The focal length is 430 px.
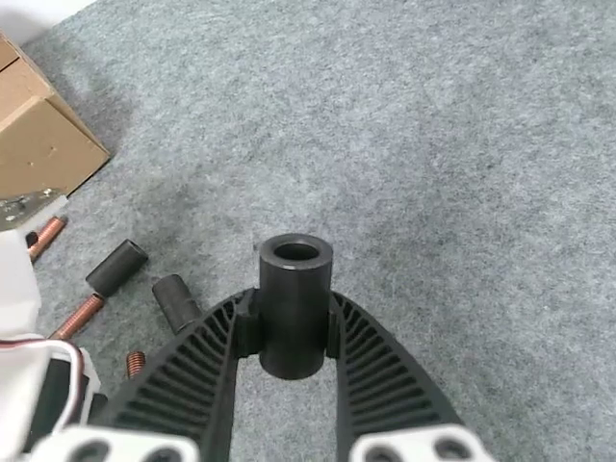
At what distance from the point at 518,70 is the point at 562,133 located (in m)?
0.054

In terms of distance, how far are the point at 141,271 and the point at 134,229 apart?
3.3 cm

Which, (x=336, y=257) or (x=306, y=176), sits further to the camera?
(x=306, y=176)

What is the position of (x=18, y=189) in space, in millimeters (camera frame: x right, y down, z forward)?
(-190, -27, 277)

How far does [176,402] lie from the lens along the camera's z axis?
8.5cm

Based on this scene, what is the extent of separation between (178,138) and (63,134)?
0.239 ft

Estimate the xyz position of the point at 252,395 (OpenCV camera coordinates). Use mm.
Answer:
(-34, 86, 228)

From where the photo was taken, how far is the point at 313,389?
223 mm

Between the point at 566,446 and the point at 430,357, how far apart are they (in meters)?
0.067

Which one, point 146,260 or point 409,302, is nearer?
point 409,302

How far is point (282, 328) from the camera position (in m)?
0.119

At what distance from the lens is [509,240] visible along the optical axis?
0.235 meters

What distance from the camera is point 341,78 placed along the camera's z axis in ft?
1.012

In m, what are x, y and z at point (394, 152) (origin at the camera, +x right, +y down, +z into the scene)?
(0.048, -0.049, 0.273)

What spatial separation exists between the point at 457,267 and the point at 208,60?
0.249 meters

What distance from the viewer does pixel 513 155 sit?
0.255 m

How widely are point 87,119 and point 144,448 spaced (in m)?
0.338

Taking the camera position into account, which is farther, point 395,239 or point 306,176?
point 306,176

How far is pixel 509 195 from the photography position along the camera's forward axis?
24.5 cm

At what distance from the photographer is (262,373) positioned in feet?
0.762

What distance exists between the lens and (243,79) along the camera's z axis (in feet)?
1.075

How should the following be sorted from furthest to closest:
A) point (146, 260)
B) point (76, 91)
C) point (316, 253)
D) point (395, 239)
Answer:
point (76, 91), point (146, 260), point (395, 239), point (316, 253)

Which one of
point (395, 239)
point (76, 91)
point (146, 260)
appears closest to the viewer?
point (395, 239)
